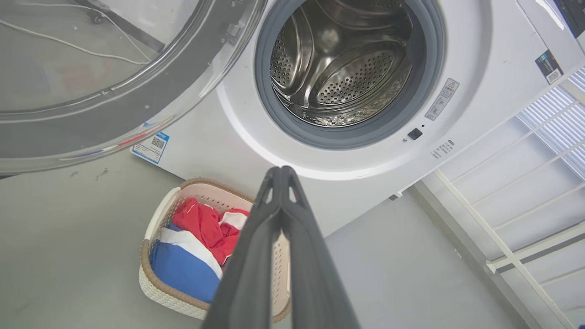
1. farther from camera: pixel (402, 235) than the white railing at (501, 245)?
Nope.
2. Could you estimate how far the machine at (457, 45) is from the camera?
Around 373 millimetres.
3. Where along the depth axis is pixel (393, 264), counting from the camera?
Around 993 millimetres.
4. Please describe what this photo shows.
A white front-loading washing machine stands with its round door open, showing an empty metal drum. A light-coloured basket holding red, white and blue cloth sits on the floor in front of it, with a dark gripper reaching in from the bottom of the view. White bars can be seen on the right.
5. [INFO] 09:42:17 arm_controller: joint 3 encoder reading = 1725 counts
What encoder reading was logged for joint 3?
1725 counts
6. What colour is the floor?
The floor is grey.
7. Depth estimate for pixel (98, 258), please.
Around 418 millimetres.
